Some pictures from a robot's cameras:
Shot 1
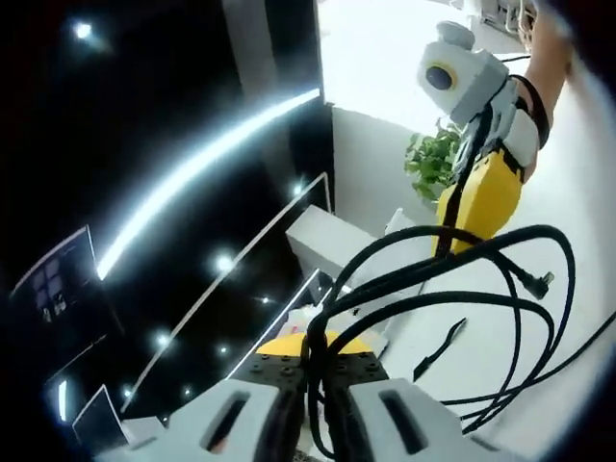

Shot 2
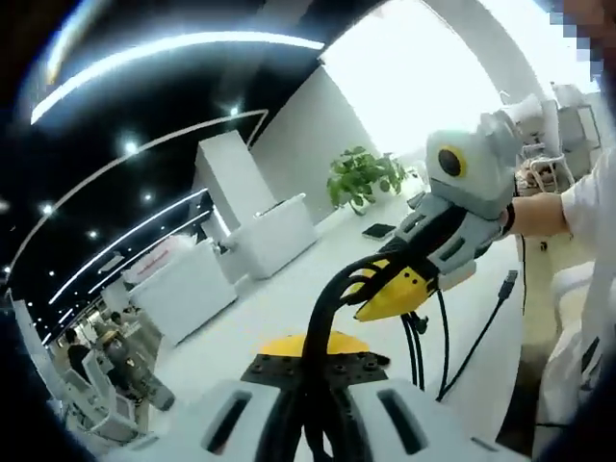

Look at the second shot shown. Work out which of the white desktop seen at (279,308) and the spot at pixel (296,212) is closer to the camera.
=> white desktop seen at (279,308)
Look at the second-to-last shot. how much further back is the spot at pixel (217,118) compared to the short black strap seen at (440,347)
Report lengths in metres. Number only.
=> 1.49
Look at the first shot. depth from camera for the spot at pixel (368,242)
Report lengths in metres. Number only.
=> 3.15
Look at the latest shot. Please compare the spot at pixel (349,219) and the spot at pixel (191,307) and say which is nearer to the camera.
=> spot at pixel (191,307)
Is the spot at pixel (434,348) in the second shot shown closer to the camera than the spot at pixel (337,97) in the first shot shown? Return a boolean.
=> true
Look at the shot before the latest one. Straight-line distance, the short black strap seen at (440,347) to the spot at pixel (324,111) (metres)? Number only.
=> 3.51
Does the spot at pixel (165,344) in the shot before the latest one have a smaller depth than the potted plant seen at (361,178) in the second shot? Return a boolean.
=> false
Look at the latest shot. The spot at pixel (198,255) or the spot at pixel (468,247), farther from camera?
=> spot at pixel (198,255)
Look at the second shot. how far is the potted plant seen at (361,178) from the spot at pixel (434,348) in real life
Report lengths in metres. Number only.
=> 0.86
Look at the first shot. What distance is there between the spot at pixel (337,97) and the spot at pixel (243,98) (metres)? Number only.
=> 1.42
